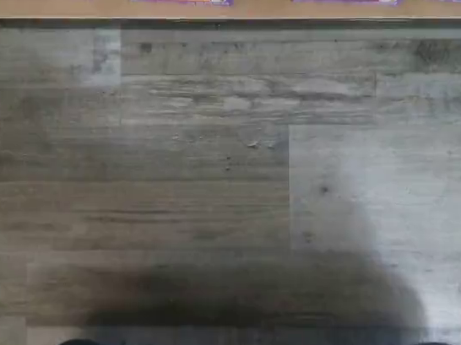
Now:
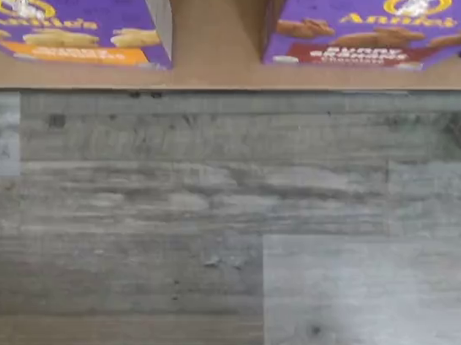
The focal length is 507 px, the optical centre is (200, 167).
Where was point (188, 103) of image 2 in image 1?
[237, 34]
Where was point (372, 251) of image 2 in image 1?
[364, 136]
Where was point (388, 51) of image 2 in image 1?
out of view
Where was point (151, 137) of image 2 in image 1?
[211, 58]
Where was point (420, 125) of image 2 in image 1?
[398, 48]
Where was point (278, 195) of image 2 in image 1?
[299, 98]
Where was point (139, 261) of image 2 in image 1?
[203, 144]
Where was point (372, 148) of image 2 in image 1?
[365, 64]
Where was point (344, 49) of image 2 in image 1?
out of view
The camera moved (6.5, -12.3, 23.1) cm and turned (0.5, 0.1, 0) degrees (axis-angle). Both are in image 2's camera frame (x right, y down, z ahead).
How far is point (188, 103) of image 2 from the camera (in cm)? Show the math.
In image 1: (237, 34)
Lens distortion: small
Without the rotation = (237, 34) rotated by (-0.5, -0.1, 0) degrees = (236, 39)
Shift in y = 39 − 103 = -64 px
Pixels from centre = 39 − 167 = -128 px
Depth = (focal length × move down − pixels from centre × move ahead) ÷ shift = (507 × (-12.3) − (-128) × 23.1) ÷ (-64) = (-6236.1 − (-2956.8)) ÷ (-64) = -3279.3 ÷ (-64) = 51.2 cm
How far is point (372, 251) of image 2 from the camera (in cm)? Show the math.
In image 1: (364, 136)
Lens distortion: small
Without the rotation = (364, 136) rotated by (-0.5, -0.1, 0) degrees = (363, 140)
Shift in y = 140 − 251 = -111 px
Pixels from centre = 140 − 167 = -27 px
Depth = (focal length × move down − pixels from centre × move ahead) ÷ shift = (507 × (-12.3) − (-27) × 23.1) ÷ (-111) = (-6236.1 − (-623.7)) ÷ (-111) = -5612.4 ÷ (-111) = 50.6 cm
